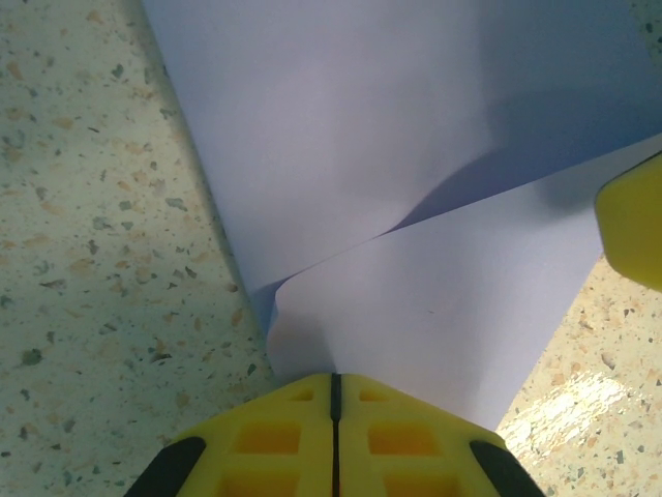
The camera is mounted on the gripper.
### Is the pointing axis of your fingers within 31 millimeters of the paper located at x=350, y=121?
No.

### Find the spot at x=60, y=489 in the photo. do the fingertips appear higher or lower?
Higher.

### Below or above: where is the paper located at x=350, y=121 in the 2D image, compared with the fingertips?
Above.

